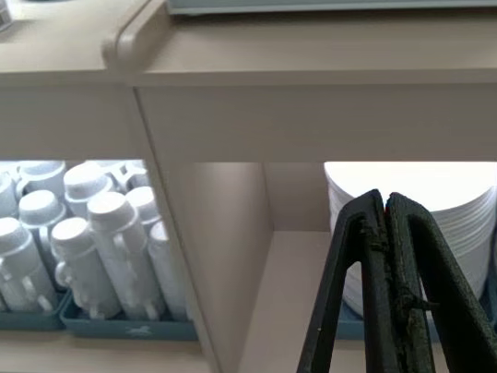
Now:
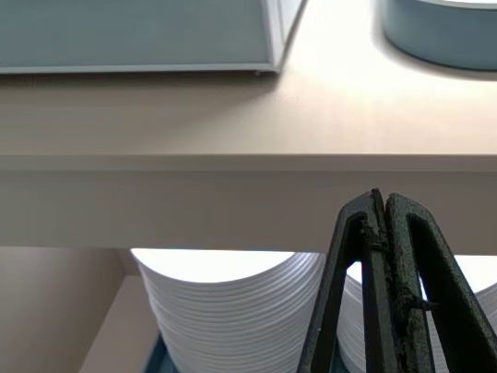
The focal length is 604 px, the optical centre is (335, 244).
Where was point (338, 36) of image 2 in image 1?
out of view
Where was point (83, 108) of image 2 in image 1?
[382, 37]
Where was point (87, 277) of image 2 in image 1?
[256, 226]
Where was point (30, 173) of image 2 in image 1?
[355, 87]
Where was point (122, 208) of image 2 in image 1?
[423, 119]
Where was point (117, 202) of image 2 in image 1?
[421, 114]
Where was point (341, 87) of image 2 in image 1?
out of view
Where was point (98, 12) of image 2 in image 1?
out of view
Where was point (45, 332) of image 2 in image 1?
[238, 270]
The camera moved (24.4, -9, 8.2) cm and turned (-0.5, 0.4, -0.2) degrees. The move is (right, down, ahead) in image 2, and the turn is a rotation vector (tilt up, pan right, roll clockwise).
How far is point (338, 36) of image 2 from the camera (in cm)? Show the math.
Same point in image 1: out of view, so can't triangulate
Depth ≈ 55.6 cm
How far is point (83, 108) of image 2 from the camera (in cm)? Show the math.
Same point in image 1: (382, 37)
Lens distortion: small
With the camera's turn undone = (382, 37) rotated by (0.5, -0.4, 0.2) degrees = (379, 31)
Shift in x = 379 − 83 = 296 px
Pixels from centre = 379 − 335 = 44 px
Depth = (focal length × move right − pixels from centre × move ahead) / shift = (604 × 24.4 − 44 × 8.2) / 296 = (14737.6 − 360.8) / 296 = 14376.8 / 296 = 48.6 cm
